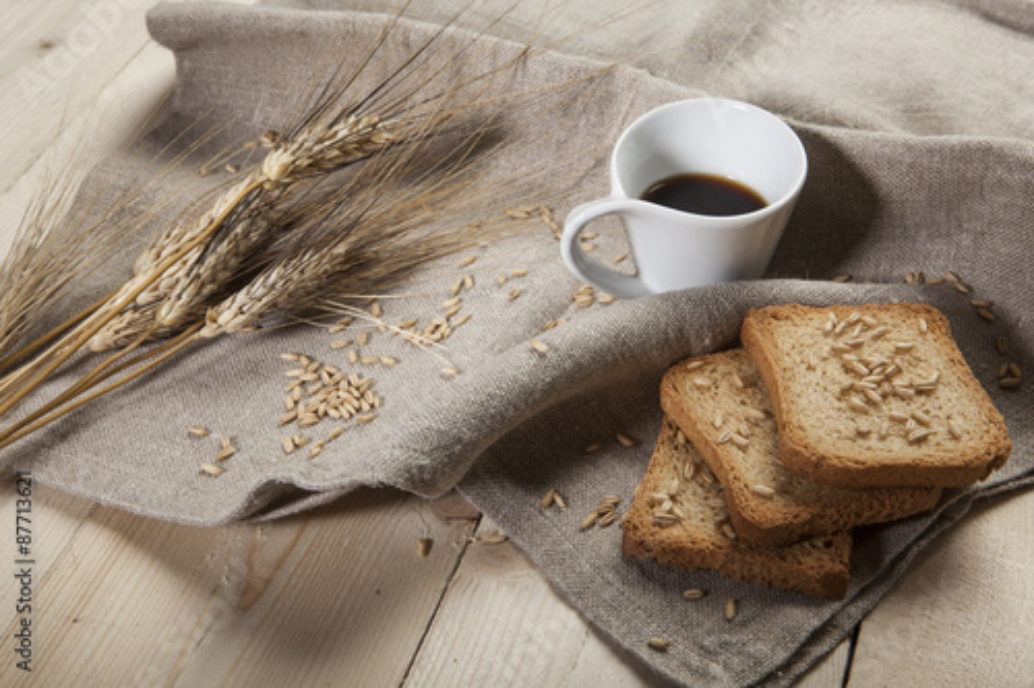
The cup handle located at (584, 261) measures three centimetres across.
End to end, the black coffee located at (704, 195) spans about four centimetres.
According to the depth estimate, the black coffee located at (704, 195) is forty-six centimetres from the camera.
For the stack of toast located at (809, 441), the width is thirteen centimetres.
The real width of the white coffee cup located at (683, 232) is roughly nine centimetres.
